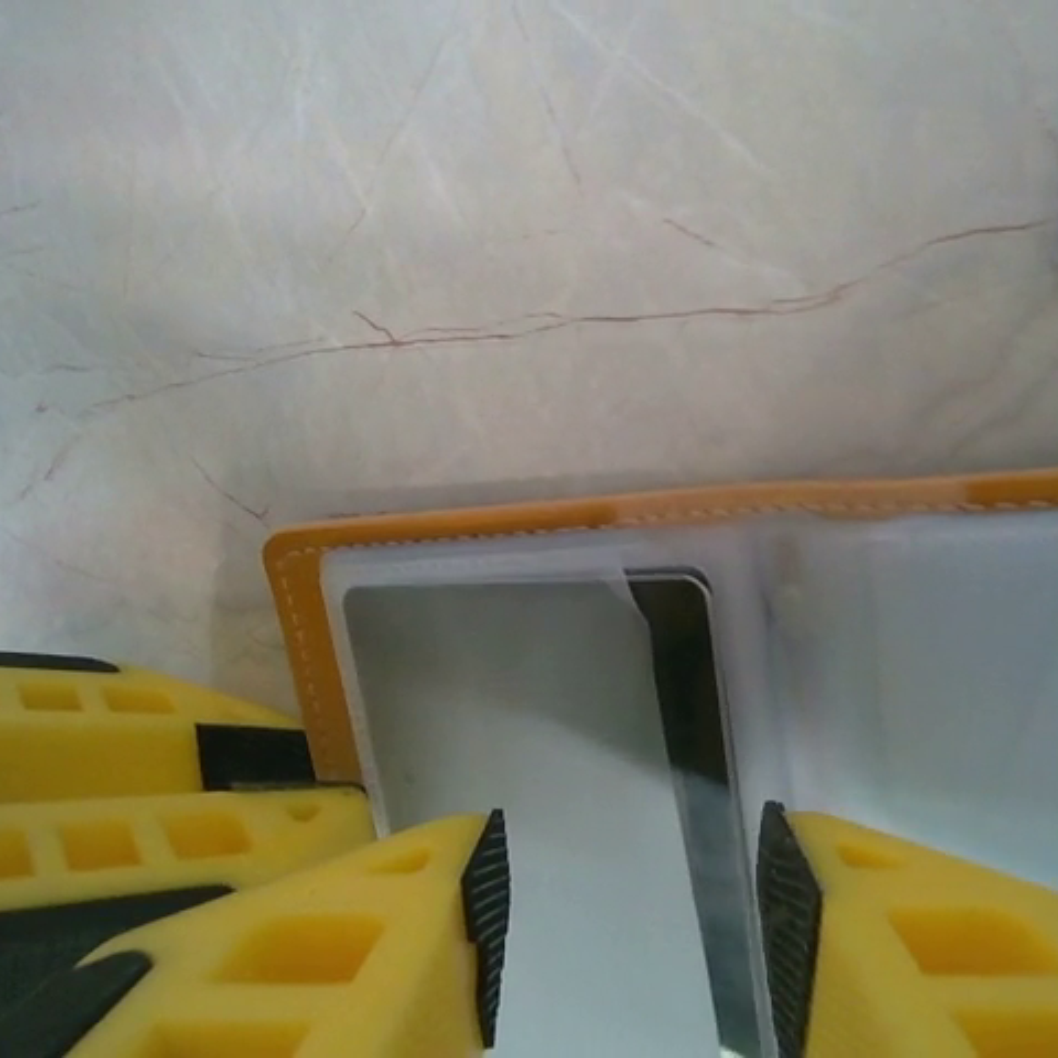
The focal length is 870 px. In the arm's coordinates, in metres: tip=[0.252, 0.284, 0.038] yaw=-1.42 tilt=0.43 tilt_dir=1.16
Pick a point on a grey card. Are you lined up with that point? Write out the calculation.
Grey card: at (585, 882)
Spot straight below the gripper: (687, 769)
Error right in the image ≈ -0.015 m
Error up in the image ≈ -0.021 m
Image right, in the arm's axes = (cos(yaw), sin(yaw)) = (cos(-1.42), sin(-1.42)) = (0.150, -0.989)
Image up, in the arm's axes = (-sin(yaw), cos(yaw)) = (0.989, 0.150)
Move = error right × image right + error up × image up = -0.015 × (0.150, -0.989) + (-0.021) × (0.989, 0.150) = (-0.023, 0.012) m
Target = tip + move = (0.252, 0.284) + (-0.023, 0.012) = (0.229, 0.296) m
Distance to move = √((-0.023)² + 0.012²) = 0.026 m
Lined up (within 0.02 m)? 0.026 ≥ 0.02, so no
